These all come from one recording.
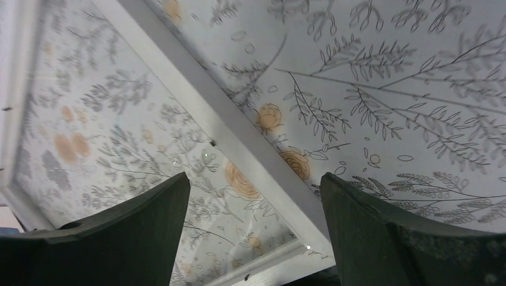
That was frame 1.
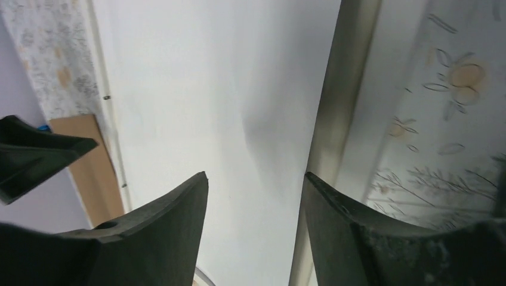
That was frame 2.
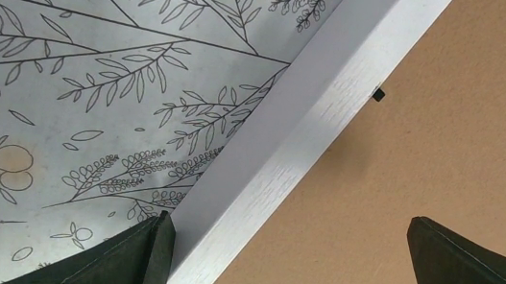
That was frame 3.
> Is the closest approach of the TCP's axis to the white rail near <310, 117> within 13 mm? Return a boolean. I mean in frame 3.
False
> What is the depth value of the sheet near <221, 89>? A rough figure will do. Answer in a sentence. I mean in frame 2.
I'd say 232 mm.
